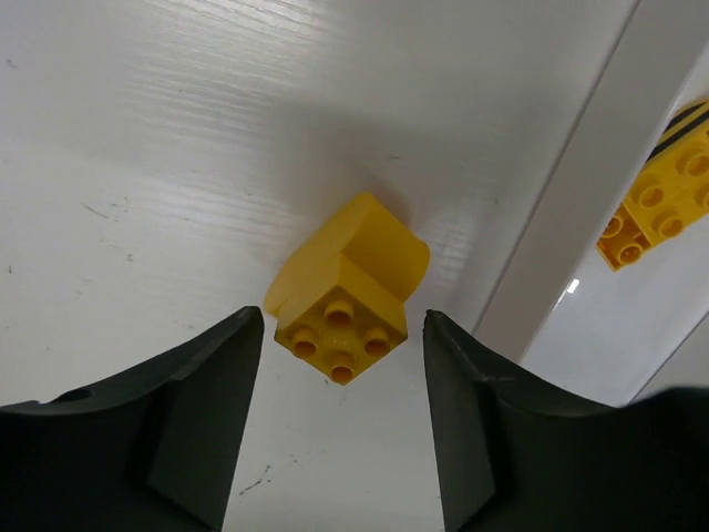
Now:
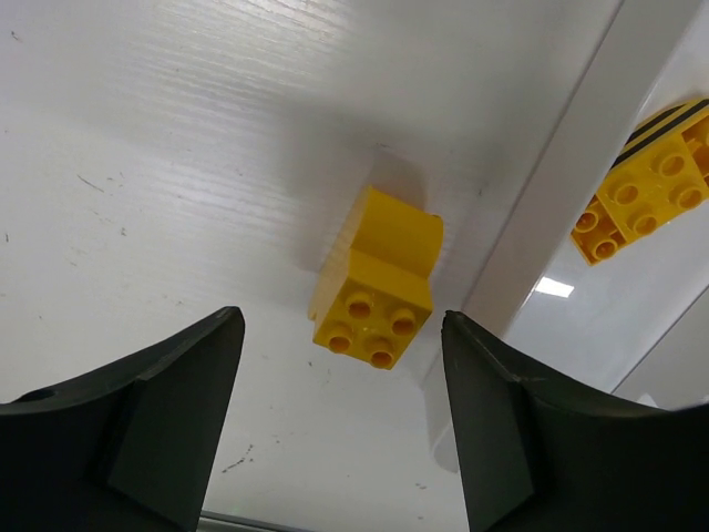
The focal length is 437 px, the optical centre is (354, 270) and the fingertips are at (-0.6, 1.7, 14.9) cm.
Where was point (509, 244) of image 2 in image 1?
[528, 252]
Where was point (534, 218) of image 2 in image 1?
[556, 226]
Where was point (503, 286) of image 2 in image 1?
[526, 296]
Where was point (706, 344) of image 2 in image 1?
out of view
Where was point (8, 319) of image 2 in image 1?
[14, 351]
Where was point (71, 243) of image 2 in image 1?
[76, 271]
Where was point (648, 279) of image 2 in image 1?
[673, 281]
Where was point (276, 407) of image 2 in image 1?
[292, 426]
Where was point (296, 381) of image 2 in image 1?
[311, 400]
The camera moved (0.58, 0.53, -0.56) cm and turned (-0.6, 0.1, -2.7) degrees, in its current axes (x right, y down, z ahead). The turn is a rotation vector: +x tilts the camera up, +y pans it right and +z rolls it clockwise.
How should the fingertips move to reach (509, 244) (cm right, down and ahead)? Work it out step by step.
In image 1: (528, 252)
Lens distortion: small
Corrected for the turn = (528, 252) rotated by (0.6, -0.1, 2.7) degrees = (528, 256)
Shift in x = 528 - 509 = 19 px
Pixels from centre = 528 - 354 = 174 px
Depth = (focal length * move right - pixels from centre * move ahead) / shift = (437 * 0.58 - 174 * (-0.56)) / 19 = (253.46 - (-97.44)) / 19 = 350.9 / 19 = 18.5 cm
Right of the camera = (x - centre x) * depth / focal length = (509 - 354) * 18.5 / 437 = 6.6 cm
Down from the camera = (y - centre y) * depth / focal length = (244 - 270) * 18.5 / 437 = -1.1 cm
Offset = (right, down, depth) - fingertips = (6.6, -1.1, 18.5) - (-0.6, 1.7, 14.9) = (7.2, -2.8, 3.6) cm
Between the fingers? no
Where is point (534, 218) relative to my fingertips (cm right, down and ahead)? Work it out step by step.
In image 1: (556, 226)
Lens distortion: small
Corrected for the turn = (556, 226) rotated by (0.6, -0.1, 2.7) degrees = (557, 231)
Shift in x = 557 - 534 = 23 px
Pixels from centre = 557 - 354 = 203 px
Depth = (focal length * move right - pixels from centre * move ahead) / shift = (437 * 0.58 - 203 * (-0.56)) / 23 = (253.46 - (-113.68)) / 23 = 367.14 / 23 = 16.0 cm
Right of the camera = (x - centre x) * depth / focal length = (534 - 354) * 16.0 / 437 = 6.6 cm
Down from the camera = (y - centre y) * depth / focal length = (218 - 270) * 16.0 / 437 = -1.9 cm
Offset = (right, down, depth) - fingertips = (6.6, -1.9, 16.0) - (-0.6, 1.7, 14.9) = (7.2, -3.6, 1.1) cm
Between the fingers? no
